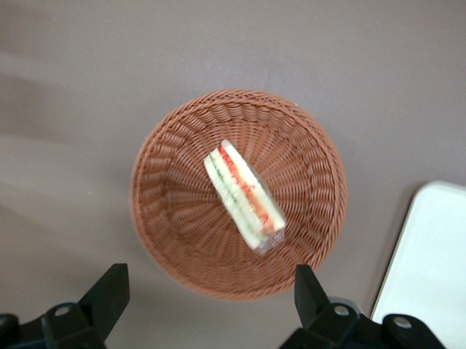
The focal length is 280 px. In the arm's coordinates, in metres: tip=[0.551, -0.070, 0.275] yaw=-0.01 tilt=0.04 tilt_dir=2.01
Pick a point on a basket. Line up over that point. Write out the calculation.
Basket: at (191, 231)
Where the gripper would land: (226, 203)
Error right in the picture ≈ -0.059 m
Error up in the picture ≈ -0.063 m
Picture right, in the arm's axes = (cos(yaw), sin(yaw)) = (cos(-0.01), sin(-0.01)) = (1.000, -0.010)
Picture up, in the arm's axes = (-sin(yaw), cos(yaw)) = (0.010, 1.000)
Move = error right * picture right + error up * picture up = -0.059 * (1.000, -0.010) + (-0.063) * (0.010, 1.000) = (-0.060, -0.062) m
Target = tip + move = (0.551, -0.070) + (-0.060, -0.062) = (0.491, -0.132) m
Length of the move = sqrt((-0.060)^2 + (-0.062)^2) = 0.086 m
Lined up before the move (within 0.02 m)? 0.086 >= 0.02, so no
